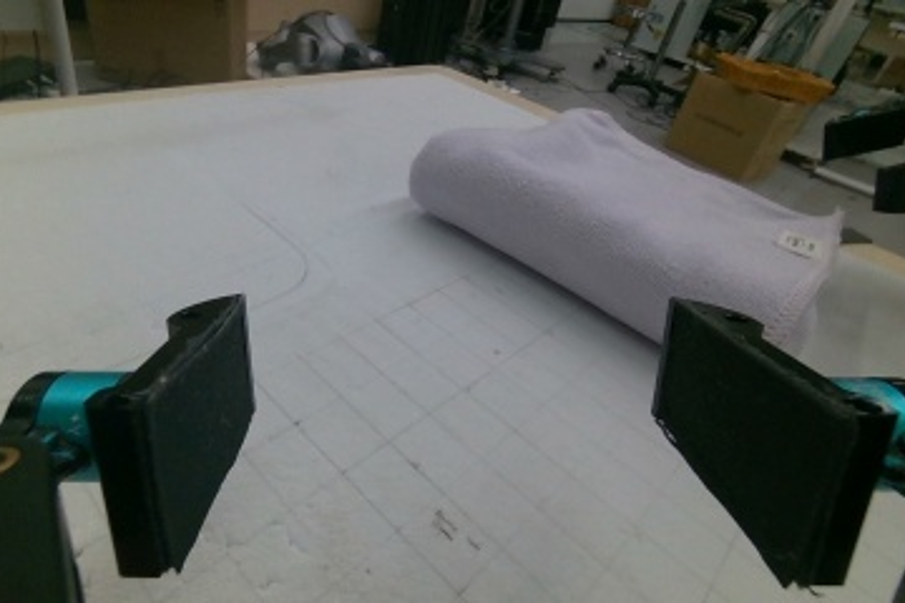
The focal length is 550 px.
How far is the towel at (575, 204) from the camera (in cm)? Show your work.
True span ~ 18.1 cm
Edge pixels: (427, 143), (810, 302)
Span in the image = sqrt((810 - 427)**2 + (302 - 143)**2) = 415 px
Distance = focal length * true span / span in the image = 550 * 18.1 / 415 = 24.0 cm
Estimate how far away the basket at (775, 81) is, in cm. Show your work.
True span ~ 46.5 cm
Edge pixels: (717, 66), (827, 93)
Span in the image = sqrt((827 - 717)**2 + (93 - 66)**2) = 113 px
Distance = focal length * true span / span in the image = 550 * 46.5 / 113 = 226.3 cm
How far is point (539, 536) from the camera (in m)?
0.161
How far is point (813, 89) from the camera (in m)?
2.301
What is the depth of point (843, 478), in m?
0.061
